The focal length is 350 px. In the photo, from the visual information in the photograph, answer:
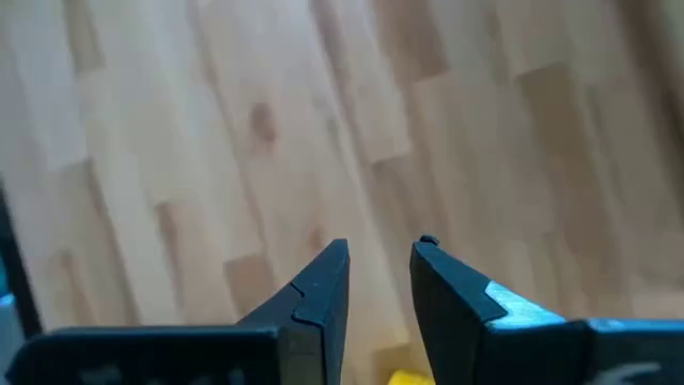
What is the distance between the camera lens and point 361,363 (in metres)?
0.278

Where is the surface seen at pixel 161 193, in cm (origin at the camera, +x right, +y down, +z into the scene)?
(-15.8, -0.1, 29.2)

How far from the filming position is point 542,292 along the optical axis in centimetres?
26.0

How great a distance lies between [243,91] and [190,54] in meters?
0.056

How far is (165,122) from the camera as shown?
0.290 metres

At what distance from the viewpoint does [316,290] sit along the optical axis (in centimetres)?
7.1

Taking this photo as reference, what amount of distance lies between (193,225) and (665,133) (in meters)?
0.365

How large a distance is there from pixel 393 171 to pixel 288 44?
0.131m

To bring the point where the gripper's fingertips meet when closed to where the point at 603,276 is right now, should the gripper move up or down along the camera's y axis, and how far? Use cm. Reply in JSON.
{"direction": "down", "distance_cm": 4.3}

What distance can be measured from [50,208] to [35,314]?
0.324 ft

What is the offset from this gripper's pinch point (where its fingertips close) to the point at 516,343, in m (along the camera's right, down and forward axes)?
(0.015, 0.004, -0.057)

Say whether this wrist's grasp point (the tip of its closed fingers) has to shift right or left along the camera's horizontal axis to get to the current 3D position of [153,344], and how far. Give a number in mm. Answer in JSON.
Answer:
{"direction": "left", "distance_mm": 30}

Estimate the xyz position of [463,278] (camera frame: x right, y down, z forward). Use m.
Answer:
(0.026, 0.019, 0.078)

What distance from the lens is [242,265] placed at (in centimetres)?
28.6

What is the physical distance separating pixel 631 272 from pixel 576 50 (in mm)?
167

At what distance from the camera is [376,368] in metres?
0.277

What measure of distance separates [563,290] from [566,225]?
49 mm

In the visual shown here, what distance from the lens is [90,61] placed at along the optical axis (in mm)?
296

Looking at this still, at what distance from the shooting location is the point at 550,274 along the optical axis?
25.9 centimetres

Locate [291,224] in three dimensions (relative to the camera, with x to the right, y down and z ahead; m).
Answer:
(-0.046, 0.024, 0.280)

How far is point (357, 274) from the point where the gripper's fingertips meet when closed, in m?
0.172

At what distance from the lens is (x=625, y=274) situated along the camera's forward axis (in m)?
0.254
